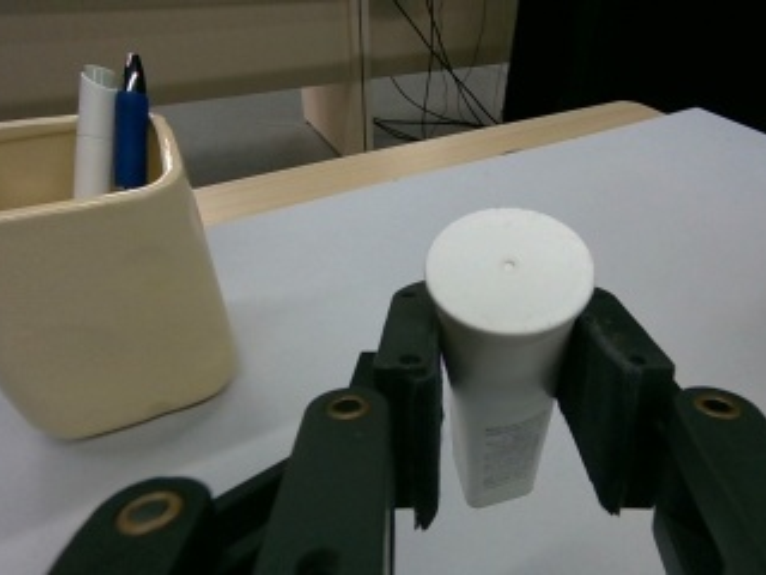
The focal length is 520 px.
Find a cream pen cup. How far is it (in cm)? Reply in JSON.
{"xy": [80, 298], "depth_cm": 17.8}
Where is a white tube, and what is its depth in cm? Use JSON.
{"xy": [506, 336], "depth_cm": 8.2}
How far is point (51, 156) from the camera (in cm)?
21.6
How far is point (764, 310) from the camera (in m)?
0.333
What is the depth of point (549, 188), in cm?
42.9
